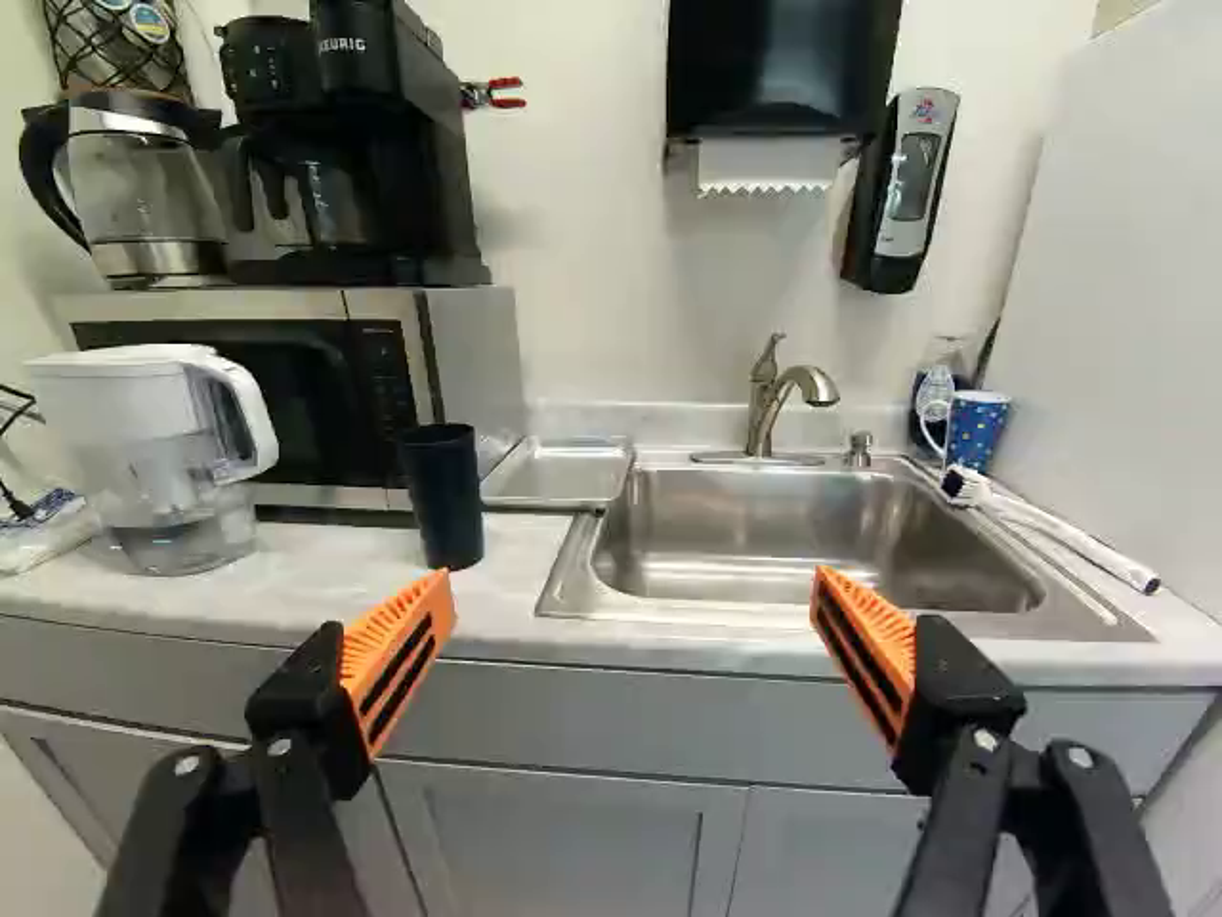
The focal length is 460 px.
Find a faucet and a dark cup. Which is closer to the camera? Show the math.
Faucet: pixel (768, 404), depth ≈ 82.2 cm
Dark cup: pixel (442, 501), depth ≈ 53.3 cm
Compare the depths: 53.3 < 82.2
Answer: dark cup
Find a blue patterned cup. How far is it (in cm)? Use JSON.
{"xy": [976, 430], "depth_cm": 78.8}
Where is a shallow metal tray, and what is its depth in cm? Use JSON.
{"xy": [554, 478], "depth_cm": 81.1}
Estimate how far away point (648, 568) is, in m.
0.89
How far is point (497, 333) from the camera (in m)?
0.80
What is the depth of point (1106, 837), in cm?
8.3
